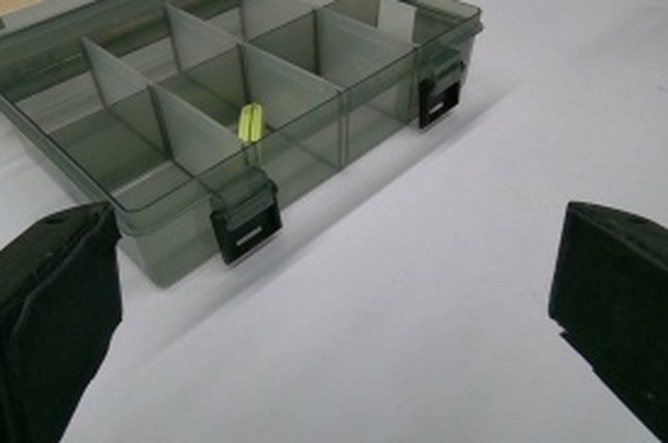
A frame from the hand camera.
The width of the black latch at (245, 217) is 1.1 inches.
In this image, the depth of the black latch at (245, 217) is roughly 7.3 inches.
